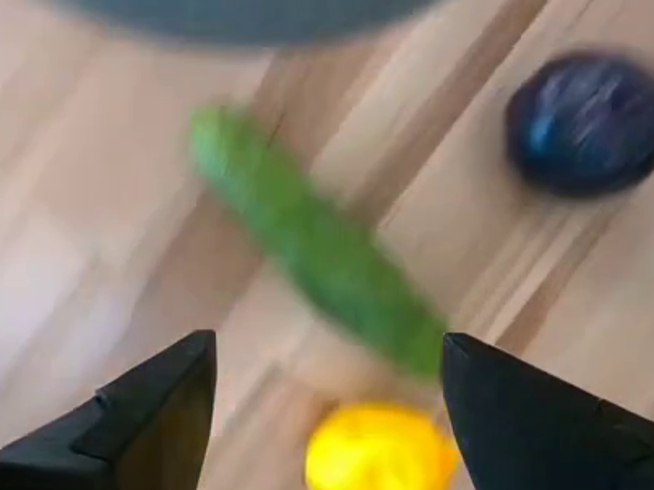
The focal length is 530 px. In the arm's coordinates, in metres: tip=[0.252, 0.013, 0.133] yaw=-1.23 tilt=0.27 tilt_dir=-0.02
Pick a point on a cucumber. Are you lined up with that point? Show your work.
Cucumber: pixel (320, 262)
Going straight down, the gripper lands at: (286, 281)
Error right in the picture ≈ 0.013 m
Error up in the picture ≈ 0.010 m
Picture right, in the arm's axes = (cos(yaw), sin(yaw)) = (cos(-1.23), sin(-1.23)) = (0.334, -0.942)
Picture up, in the arm's axes = (-sin(yaw), cos(yaw)) = (0.942, 0.334)
Move = error right · picture right + error up · picture up = 0.013 · (0.334, -0.942) + 0.010 · (0.942, 0.334) = (0.014, -0.009) m
New position = tip + move = (0.252, 0.013) + (0.014, -0.009) = (0.266, 0.004) m
Length of the move = √(0.014² + (-0.009)²) = 0.017 m
Lined up (within 0.02 m)? 0.017 < 0.02, so yes
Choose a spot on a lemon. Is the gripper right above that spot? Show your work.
Lemon: pixel (377, 459)
Going straight down, the gripper lands at: (286, 281)
Error right in the picture ≈ 0.037 m
Error up in the picture ≈ -0.077 m
Picture right, in the arm's axes = (cos(yaw), sin(yaw)) = (cos(-1.23), sin(-1.23)) = (0.334, -0.942)
Picture up, in the arm's axes = (-sin(yaw), cos(yaw)) = (0.942, 0.334)
Move = error right · picture right + error up · picture up = 0.037 · (0.334, -0.942) + (-0.077) · (0.942, 0.334) = (-0.060, -0.061) m
New position = tip + move = (0.252, 0.013) + (-0.060, -0.061) = (0.192, -0.048) m
Length of the move = √((-0.060)² + (-0.061)²) = 0.086 m
Lined up (within 0.02 m)? 0.086 ≥ 0.02, so no
